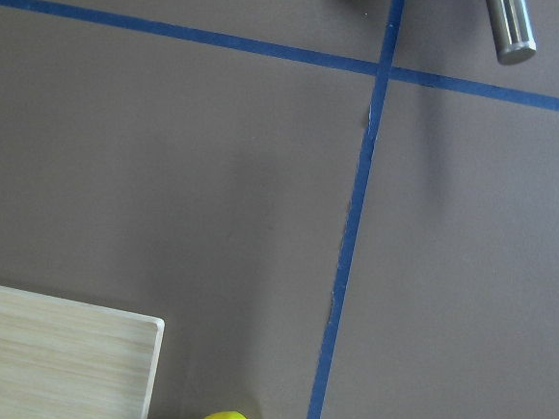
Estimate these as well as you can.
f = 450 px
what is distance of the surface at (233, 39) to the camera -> 14.0 inches.
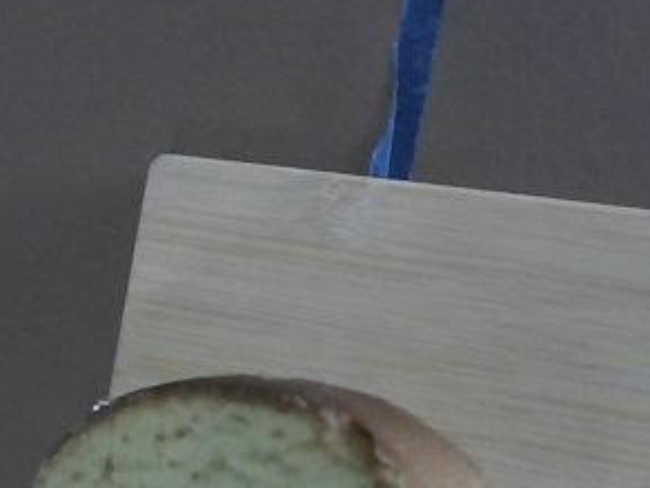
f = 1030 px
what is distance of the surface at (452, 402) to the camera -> 8.7 inches.
